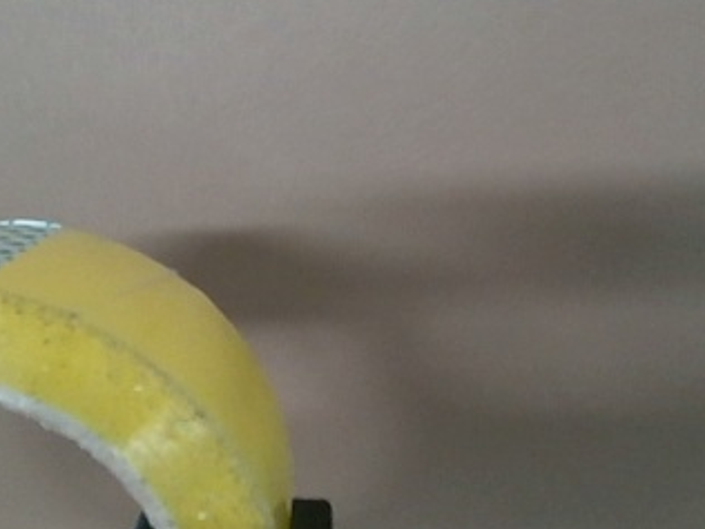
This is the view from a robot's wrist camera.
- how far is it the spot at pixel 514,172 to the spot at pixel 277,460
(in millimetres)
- 129 mm
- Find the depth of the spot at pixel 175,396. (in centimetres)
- 12.9 cm
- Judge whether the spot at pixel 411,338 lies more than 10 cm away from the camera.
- Yep
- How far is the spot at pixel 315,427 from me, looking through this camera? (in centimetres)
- 27.4 cm
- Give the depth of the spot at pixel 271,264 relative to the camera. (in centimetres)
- 26.6 cm
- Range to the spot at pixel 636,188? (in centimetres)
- 24.4 cm
